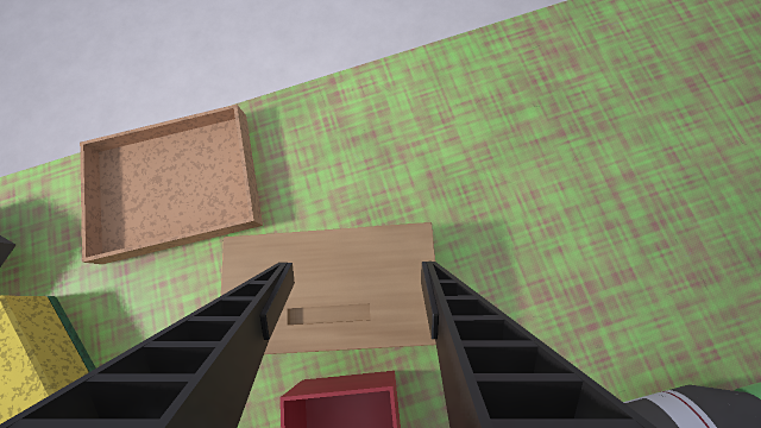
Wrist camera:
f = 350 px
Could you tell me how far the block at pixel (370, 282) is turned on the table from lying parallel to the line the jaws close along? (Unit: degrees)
3
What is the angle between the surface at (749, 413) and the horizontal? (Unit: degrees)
39
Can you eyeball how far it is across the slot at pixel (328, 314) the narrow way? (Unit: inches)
0.4
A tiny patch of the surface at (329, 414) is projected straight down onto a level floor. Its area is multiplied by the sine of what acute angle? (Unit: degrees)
90
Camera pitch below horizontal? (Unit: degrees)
76
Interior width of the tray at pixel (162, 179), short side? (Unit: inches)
3.5
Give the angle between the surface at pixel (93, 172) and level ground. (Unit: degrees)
89
